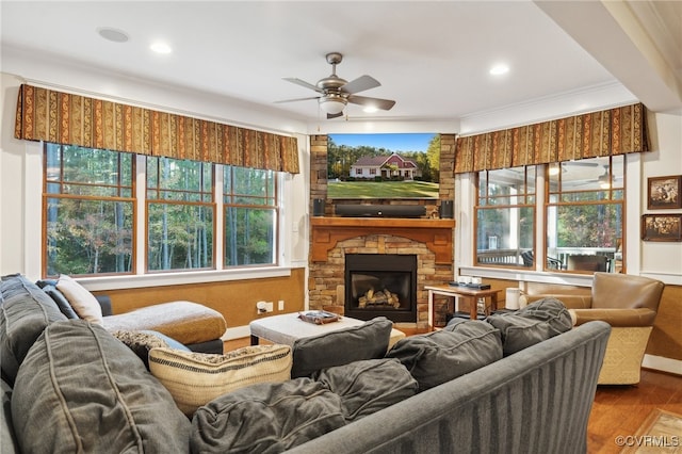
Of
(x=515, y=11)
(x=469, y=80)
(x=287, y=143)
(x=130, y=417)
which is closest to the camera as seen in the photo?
(x=130, y=417)

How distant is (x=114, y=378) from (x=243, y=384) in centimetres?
34

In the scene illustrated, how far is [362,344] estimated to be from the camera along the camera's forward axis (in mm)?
1455

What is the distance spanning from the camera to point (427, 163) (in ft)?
17.1

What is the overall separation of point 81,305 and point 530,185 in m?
4.48

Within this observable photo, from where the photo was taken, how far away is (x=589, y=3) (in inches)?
79.0

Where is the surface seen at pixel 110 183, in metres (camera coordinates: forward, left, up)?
(4.01, 2.22, 0.41)

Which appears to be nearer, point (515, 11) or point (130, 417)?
point (130, 417)

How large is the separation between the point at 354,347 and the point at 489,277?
391 centimetres

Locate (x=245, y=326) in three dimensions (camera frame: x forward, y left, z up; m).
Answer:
(4.83, 1.10, -1.15)

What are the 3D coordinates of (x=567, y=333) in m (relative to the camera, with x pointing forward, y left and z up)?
(1.79, -0.97, -0.45)

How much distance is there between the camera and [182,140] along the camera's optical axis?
4305 mm

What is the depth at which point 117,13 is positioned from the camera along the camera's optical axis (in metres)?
2.72

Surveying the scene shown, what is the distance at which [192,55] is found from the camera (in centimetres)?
340

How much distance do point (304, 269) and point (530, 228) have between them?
274 cm

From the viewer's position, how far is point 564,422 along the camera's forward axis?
5.57 ft

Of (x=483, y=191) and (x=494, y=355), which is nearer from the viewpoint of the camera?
(x=494, y=355)

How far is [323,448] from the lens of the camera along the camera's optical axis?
85 centimetres

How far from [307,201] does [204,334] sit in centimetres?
239

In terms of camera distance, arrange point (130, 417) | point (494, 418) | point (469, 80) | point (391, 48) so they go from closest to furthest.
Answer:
point (130, 417), point (494, 418), point (391, 48), point (469, 80)

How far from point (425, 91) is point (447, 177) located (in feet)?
4.45

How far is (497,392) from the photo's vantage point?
4.17 ft

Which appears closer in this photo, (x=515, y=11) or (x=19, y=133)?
(x=515, y=11)
